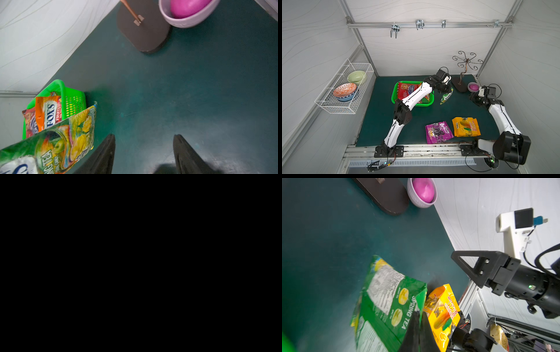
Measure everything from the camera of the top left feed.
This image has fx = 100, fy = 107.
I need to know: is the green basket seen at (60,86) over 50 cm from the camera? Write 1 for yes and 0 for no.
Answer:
0
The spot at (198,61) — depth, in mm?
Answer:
222 mm.
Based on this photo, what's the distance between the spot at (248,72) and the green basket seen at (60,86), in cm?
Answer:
49 cm.
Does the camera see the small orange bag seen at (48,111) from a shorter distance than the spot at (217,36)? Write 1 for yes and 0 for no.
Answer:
0
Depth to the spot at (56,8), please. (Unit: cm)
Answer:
35 cm.
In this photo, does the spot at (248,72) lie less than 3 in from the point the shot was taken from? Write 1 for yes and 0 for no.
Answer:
0
